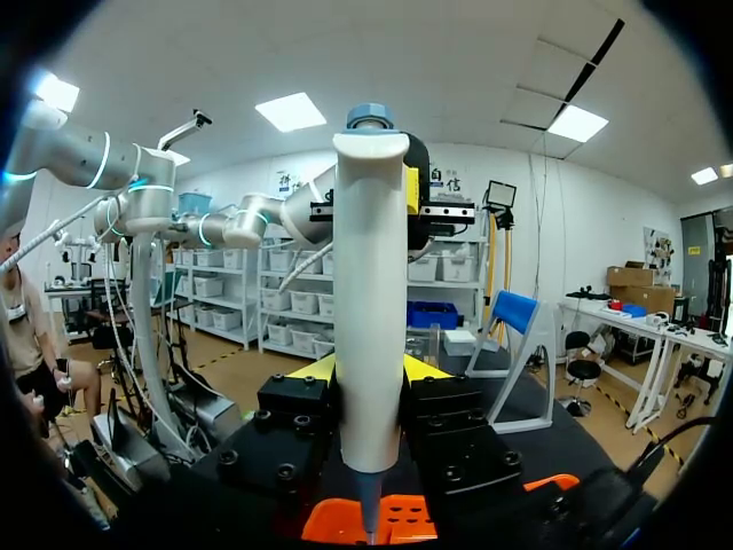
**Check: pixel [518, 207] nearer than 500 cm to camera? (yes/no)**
yes

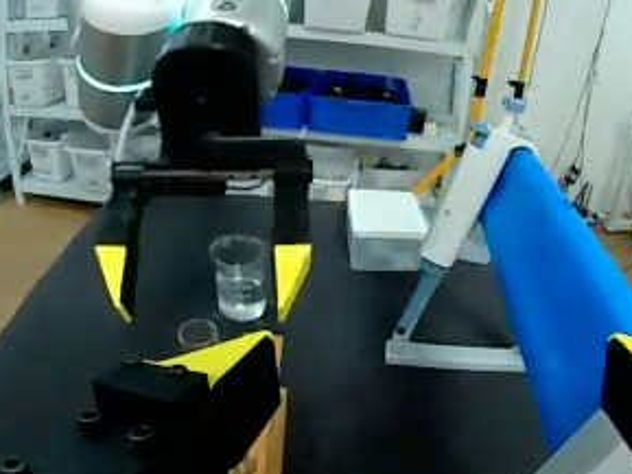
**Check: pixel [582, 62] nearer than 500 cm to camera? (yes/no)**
yes

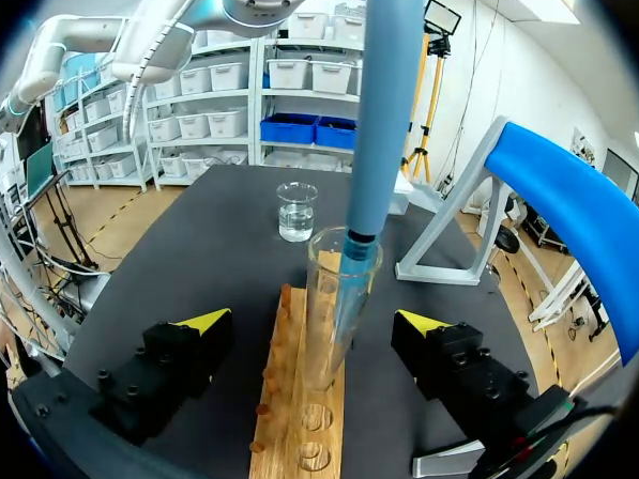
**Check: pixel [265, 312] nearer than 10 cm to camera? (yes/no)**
no

